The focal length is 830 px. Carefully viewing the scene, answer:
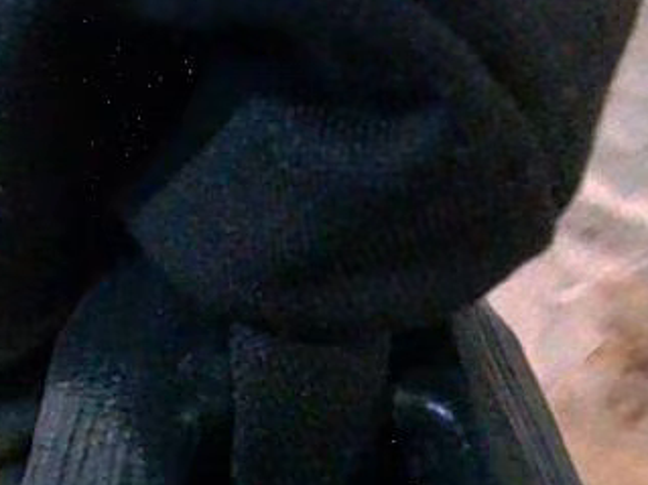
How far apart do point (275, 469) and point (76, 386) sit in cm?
1.6

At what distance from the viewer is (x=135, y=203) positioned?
0.060 m

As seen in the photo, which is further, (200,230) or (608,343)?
(608,343)

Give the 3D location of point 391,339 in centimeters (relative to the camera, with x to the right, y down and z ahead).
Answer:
(0.5, 0.7, 6.4)

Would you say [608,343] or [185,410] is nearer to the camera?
[185,410]

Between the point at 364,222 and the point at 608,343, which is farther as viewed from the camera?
the point at 608,343

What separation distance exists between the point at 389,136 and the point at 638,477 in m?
1.019

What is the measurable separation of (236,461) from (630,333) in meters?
1.073

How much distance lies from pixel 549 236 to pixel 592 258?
1.085 metres

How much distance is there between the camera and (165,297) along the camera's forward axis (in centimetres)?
6.5

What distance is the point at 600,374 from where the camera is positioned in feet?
3.376

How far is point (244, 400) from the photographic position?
0.062m

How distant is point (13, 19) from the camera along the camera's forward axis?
0.051 meters

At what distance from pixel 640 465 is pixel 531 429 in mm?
1005

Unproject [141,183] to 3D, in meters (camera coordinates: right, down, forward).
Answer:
(-0.013, -0.004, 0.060)

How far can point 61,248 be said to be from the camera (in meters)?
0.066

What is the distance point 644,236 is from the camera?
1144mm

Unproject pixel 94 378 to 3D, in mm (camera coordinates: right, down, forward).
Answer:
(-17, 10, 61)

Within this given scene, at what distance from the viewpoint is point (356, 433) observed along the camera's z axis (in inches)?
2.51

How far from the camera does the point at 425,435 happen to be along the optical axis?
0.213 feet
